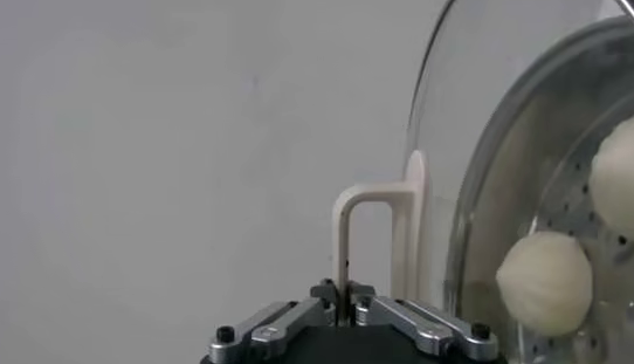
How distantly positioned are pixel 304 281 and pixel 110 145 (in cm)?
34.0

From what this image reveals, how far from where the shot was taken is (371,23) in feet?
1.678

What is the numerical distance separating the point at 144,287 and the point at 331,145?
0.348 m

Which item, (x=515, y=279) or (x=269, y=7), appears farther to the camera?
(x=269, y=7)

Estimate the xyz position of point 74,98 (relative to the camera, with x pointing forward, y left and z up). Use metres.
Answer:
(0.550, 0.344, 0.117)

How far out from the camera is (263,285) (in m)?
0.559

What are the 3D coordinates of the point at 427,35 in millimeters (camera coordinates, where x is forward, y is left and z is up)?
(517, -147, 194)

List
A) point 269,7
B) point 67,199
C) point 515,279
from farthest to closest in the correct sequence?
point 67,199 > point 269,7 > point 515,279

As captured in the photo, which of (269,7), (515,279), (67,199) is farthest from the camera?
(67,199)

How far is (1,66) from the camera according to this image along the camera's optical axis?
1.820 ft

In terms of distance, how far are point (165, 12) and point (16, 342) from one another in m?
0.546

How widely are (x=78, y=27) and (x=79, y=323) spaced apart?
1.420ft

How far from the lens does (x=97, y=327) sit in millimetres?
575

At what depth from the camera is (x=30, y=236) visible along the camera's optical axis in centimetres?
56.7

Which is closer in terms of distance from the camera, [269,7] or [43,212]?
[269,7]

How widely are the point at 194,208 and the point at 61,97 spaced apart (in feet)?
0.805

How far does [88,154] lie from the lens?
55.4 centimetres

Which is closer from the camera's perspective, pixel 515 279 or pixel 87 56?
pixel 515 279

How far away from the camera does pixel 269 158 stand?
53.9cm

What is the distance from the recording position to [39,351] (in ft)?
1.906

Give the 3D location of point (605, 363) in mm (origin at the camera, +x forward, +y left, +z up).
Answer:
(249, -194, -122)

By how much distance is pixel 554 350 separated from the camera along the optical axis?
289mm

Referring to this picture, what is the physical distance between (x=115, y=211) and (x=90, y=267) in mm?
96
